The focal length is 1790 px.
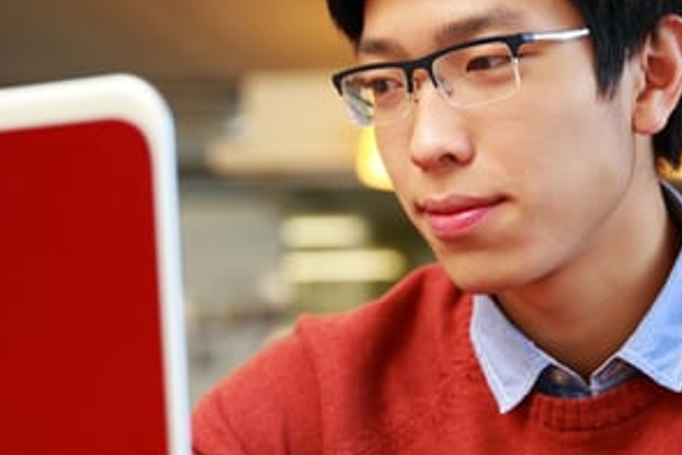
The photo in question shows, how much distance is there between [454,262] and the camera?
4.38ft

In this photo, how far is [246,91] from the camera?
839cm

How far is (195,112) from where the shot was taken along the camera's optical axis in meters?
8.59

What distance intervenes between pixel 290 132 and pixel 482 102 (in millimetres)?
7451

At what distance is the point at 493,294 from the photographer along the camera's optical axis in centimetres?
145

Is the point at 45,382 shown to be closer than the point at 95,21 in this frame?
Yes

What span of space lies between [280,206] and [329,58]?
1576 mm

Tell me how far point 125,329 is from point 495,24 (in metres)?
0.64

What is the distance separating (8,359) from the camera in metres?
0.81

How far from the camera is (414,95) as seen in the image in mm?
1336

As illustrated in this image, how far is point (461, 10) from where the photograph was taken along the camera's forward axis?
1.34 metres

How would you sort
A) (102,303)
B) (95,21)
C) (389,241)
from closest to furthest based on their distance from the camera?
1. (102,303)
2. (95,21)
3. (389,241)

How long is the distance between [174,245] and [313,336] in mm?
797

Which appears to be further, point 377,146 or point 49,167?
point 377,146

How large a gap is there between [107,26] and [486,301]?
592 cm

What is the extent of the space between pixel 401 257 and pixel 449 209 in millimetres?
7331

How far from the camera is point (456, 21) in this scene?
1335 mm

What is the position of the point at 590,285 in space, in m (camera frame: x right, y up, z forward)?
(0.20, -0.05, 1.46)

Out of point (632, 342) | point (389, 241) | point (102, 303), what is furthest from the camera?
point (389, 241)

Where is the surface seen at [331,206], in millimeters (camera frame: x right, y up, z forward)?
(-48, 108, 9326)

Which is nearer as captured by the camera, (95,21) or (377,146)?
(377,146)

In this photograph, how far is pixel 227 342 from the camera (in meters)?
8.70

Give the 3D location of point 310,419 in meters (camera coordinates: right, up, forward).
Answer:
(-0.03, -0.16, 1.52)
